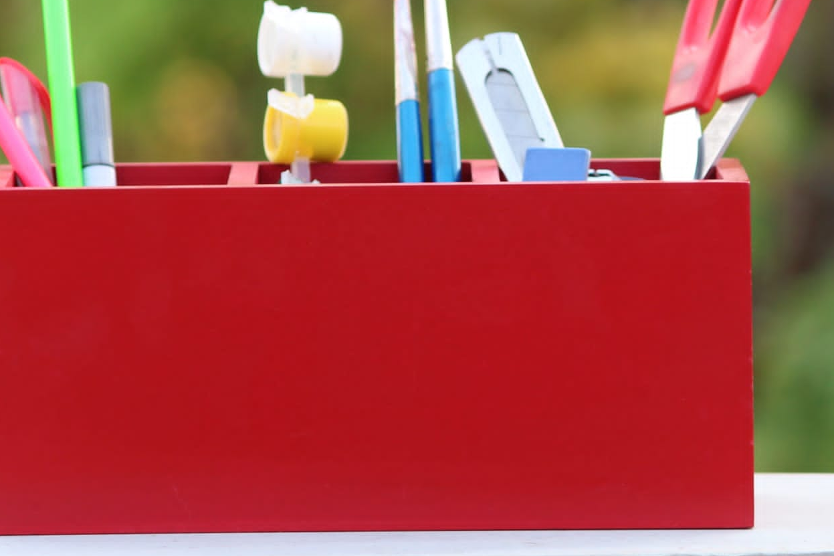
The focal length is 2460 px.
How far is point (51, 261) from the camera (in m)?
0.705
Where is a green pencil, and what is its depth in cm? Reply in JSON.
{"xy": [59, 52], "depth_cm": 73.4}
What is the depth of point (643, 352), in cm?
70.8
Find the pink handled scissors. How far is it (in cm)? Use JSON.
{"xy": [743, 21], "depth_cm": 73.7}
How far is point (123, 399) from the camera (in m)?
0.705
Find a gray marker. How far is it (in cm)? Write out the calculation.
Location: (95, 134)
Opposite edges: (91, 83), (101, 186)
Size in the image = sqrt((101 - 91)^2 + (186 - 83)^2) = 103 px
True size: about 3.1 cm
Distance = focal length * true size / size in the image = 2460 * 3.1 / 103 = 74.0 cm
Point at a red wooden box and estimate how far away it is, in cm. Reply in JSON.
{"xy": [364, 354], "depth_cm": 70.8}
